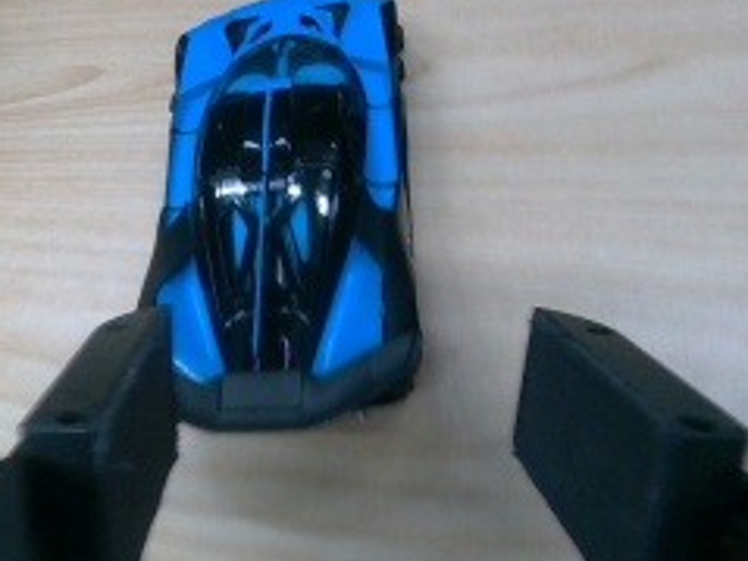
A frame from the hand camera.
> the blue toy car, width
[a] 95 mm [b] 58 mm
[b]
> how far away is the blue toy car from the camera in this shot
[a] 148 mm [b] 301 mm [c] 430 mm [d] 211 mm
[a]
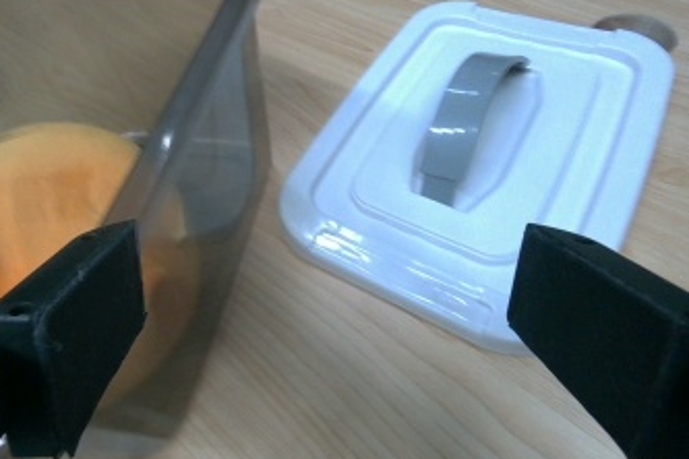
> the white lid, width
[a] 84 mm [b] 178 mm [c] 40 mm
[b]
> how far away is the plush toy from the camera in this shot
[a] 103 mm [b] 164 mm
[b]
